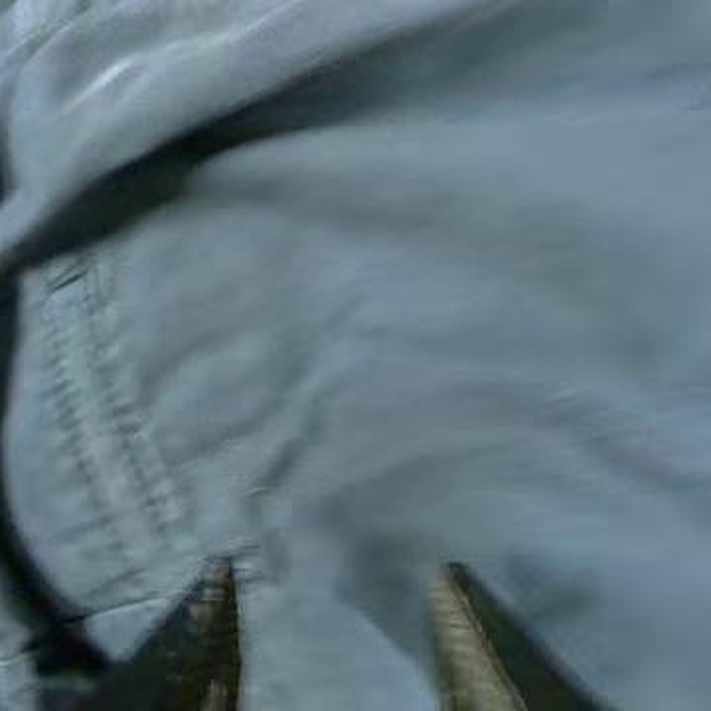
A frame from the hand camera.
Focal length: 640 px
What's the horizontal offset of the blurred cloth seen at [514, 297] from the tool tip in this view (mm)? Answer in a sentence. Answer: Seen from the wrist camera, the blurred cloth seen at [514, 297] is offset from the fingertips by 33 millimetres right.
Estimate the vertical offset, in the gripper's own frame, from the end-effector axis to the blurred cloth seen at [514, 297]. (Unit: mm) Answer in a sentence. Answer: In the tool frame, the blurred cloth seen at [514, 297]'s up/down displacement from the approach line is 28 millimetres up.
From the fingertips, how far forward (along the gripper axis) is the blurred cloth seen at [514, 297] (mm)? Answer in a sentence. Answer: Ignoring sideways offset, the blurred cloth seen at [514, 297] is ahead of the fingertips along the approach axis by 49 millimetres.
